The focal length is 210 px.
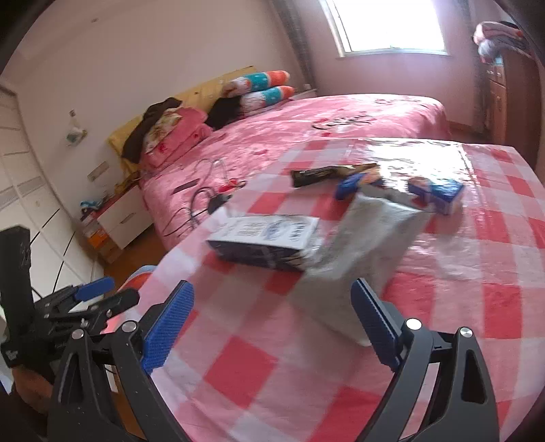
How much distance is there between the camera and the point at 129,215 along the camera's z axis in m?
1.576

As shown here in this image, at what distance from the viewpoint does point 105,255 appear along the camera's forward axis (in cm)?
153.7

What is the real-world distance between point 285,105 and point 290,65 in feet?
4.333

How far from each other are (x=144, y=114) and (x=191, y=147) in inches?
21.67

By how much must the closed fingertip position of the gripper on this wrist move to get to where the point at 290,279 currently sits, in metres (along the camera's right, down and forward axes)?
(0.015, 0.020, 0.084)

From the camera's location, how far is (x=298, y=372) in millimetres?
137

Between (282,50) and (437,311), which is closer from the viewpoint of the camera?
(437,311)

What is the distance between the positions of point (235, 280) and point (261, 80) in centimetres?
217.3

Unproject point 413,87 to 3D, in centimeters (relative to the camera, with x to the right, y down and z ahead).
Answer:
(157.6, -156.5, 159.6)

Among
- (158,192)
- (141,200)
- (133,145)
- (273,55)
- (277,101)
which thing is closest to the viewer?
(158,192)

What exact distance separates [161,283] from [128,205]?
174.6cm

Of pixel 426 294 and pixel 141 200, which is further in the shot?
pixel 141 200

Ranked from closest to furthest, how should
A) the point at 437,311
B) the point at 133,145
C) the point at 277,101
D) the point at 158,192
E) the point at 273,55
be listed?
the point at 437,311, the point at 158,192, the point at 133,145, the point at 277,101, the point at 273,55

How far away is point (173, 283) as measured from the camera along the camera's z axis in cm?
25.5

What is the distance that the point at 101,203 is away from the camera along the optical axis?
5.093ft

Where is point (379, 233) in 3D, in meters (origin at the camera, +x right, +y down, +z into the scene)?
(0.083, 0.006, 0.151)

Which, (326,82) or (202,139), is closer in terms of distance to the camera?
(202,139)

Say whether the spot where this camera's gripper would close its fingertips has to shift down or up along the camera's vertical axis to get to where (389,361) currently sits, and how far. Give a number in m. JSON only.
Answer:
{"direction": "down", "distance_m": 0.017}

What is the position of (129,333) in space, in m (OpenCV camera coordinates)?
(-0.058, 0.044, 0.061)

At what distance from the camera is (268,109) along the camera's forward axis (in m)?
1.884

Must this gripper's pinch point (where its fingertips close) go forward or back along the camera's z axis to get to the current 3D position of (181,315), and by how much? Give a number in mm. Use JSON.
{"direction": "back", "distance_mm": 35}

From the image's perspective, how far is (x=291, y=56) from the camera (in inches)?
94.22

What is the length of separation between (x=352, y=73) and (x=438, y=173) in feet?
8.831

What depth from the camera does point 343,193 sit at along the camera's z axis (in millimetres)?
267

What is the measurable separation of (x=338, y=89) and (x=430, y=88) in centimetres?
128.7

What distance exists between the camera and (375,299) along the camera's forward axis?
88 mm

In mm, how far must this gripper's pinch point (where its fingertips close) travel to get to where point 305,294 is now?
68
